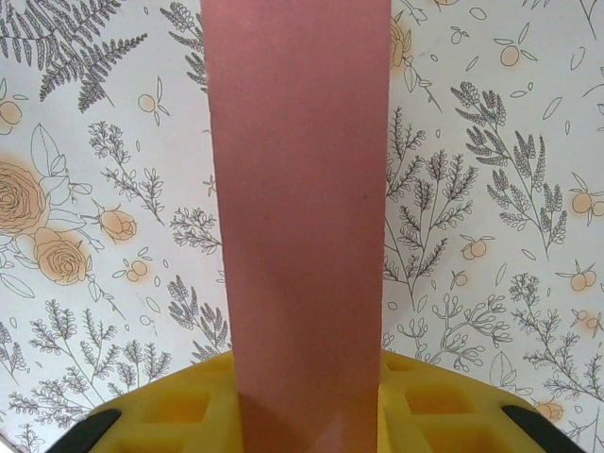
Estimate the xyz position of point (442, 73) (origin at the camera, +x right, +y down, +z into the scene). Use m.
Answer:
(0.067, -0.075, 0.179)

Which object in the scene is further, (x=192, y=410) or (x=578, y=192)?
(x=578, y=192)

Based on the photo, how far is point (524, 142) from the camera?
18.9cm

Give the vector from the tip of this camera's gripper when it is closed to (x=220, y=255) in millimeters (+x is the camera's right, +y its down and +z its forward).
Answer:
(-47, -20, 108)

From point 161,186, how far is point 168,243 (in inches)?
1.21

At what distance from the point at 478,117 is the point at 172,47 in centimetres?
15.4

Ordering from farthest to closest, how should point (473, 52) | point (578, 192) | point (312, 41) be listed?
point (578, 192) → point (473, 52) → point (312, 41)

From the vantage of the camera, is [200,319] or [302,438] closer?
[302,438]

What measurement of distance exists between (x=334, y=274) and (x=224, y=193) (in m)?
0.024

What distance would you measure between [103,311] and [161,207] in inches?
2.87

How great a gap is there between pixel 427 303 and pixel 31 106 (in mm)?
231

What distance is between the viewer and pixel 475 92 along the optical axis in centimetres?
18.2

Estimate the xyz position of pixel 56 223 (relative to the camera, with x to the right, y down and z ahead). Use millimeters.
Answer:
(-132, -2, 194)

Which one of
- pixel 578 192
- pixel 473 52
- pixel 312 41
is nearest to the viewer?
pixel 312 41

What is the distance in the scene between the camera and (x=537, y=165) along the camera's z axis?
193 millimetres

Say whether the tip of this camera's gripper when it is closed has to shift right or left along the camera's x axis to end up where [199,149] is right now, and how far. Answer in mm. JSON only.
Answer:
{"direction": "left", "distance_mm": 54}

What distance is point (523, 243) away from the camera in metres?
0.205

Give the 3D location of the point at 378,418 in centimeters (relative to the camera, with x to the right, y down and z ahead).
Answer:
(1.4, 3.6, 6.9)

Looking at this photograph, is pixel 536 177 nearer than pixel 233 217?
No

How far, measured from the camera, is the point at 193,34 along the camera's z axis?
17.1cm

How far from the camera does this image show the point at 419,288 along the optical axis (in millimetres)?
210

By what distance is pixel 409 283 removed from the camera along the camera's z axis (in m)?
0.209

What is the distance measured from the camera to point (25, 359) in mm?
215

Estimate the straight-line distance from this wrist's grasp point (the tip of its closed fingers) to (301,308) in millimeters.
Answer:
34

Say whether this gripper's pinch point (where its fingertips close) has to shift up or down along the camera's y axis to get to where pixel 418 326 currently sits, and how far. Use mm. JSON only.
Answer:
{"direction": "down", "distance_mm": 23}

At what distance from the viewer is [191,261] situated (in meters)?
0.202

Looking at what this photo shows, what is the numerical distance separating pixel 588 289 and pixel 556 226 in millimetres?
47
